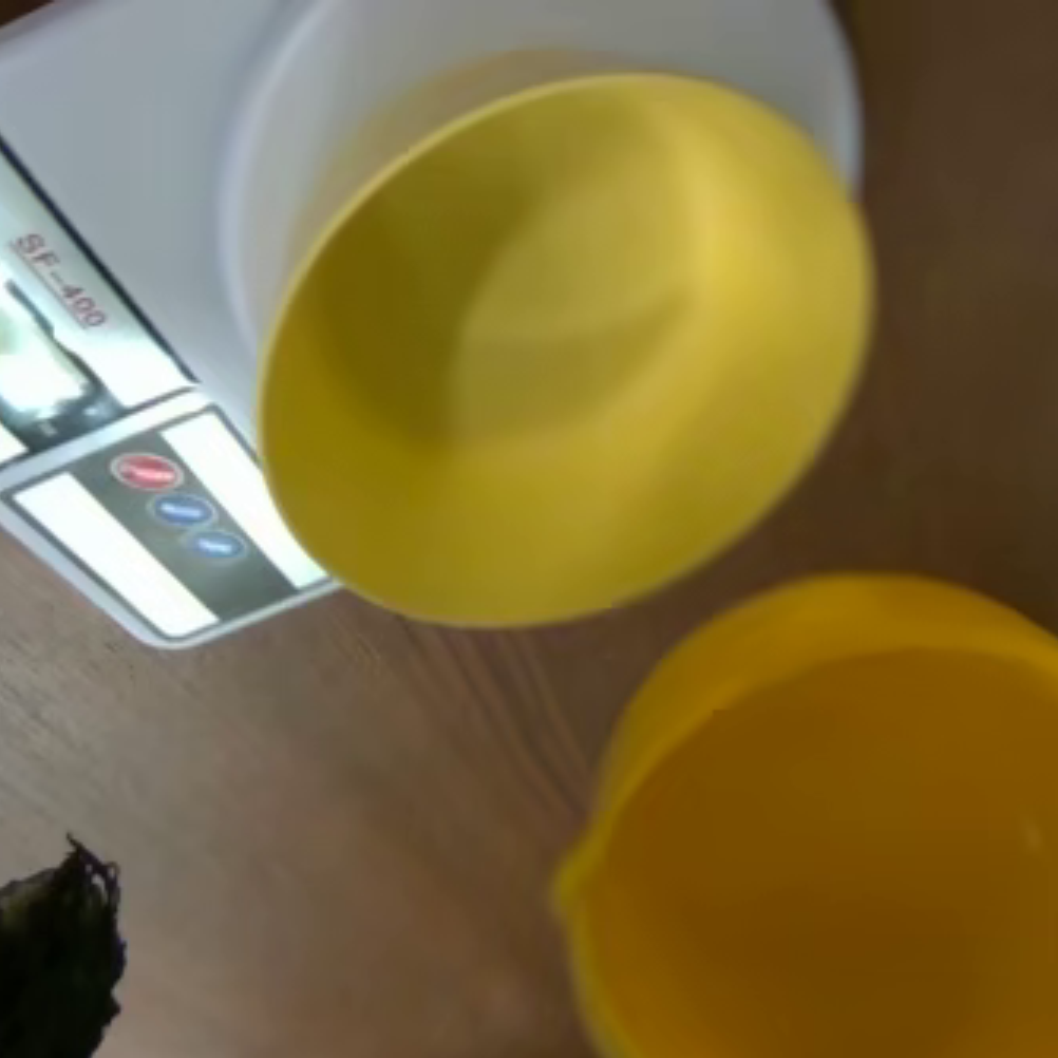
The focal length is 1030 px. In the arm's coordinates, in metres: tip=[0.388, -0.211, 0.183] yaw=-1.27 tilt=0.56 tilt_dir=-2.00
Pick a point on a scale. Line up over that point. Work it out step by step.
Scale: pixel (11, 239)
Where the gripper would land: (266, 213)
Offset right in the picture ≈ -0.046 m
Offset up in the picture ≈ -0.007 m
Picture right, in the arm's axes = (cos(yaw), sin(yaw)) = (cos(-1.27), sin(-1.27)) = (0.296, -0.955)
Picture up, in the arm's axes = (-sin(yaw), cos(yaw)) = (0.955, 0.296)
Move = offset right × picture right + offset up × picture up = -0.046 × (0.296, -0.955) + (-0.007) × (0.955, 0.296) = (-0.020, 0.042) m
Target = tip + move = (0.388, -0.211) + (-0.020, 0.042) = (0.368, -0.169) m
Distance to move = √((-0.020)² + 0.042²) = 0.047 m
Lined up already (within 0.02 m)? 0.047 ≥ 0.02, so no
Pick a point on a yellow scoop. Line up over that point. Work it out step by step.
Yellow scoop: pixel (565, 353)
Where the gripper would land: (266, 213)
Offset right in the picture ≈ 0.058 m
Offset up in the picture ≈ -0.047 m
Picture right, in the arm's axes = (cos(yaw), sin(yaw)) = (cos(-1.27), sin(-1.27)) = (0.296, -0.955)
Picture up, in the arm's axes = (-sin(yaw), cos(yaw)) = (0.955, 0.296)
Move = offset right × picture right + offset up × picture up = 0.058 × (0.296, -0.955) + (-0.047) × (0.955, 0.296) = (-0.028, -0.069) m
Target = tip + move = (0.388, -0.211) + (-0.028, -0.069) = (0.360, -0.280) m
Distance to move = √((-0.028)² + (-0.069)²) = 0.074 m
Lined up already (within 0.02 m)? 0.074 ≥ 0.02, so no
